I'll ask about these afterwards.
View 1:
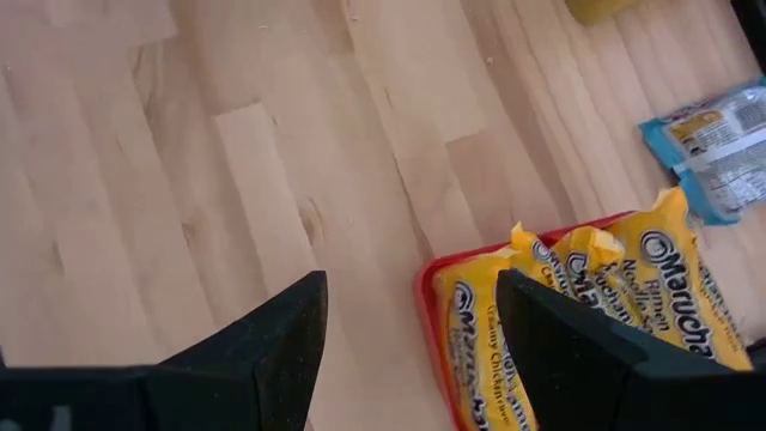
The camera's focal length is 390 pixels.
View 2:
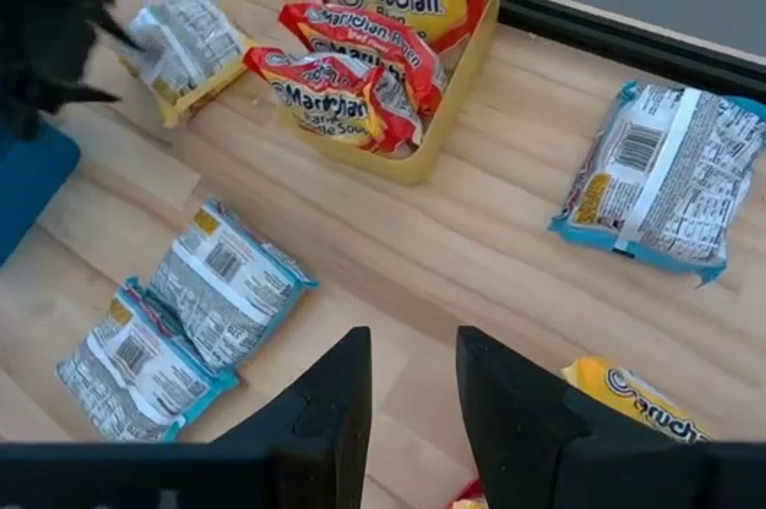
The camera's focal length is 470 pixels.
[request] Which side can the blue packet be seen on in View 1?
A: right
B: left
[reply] A: right
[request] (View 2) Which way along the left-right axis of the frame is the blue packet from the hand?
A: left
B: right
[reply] A: left
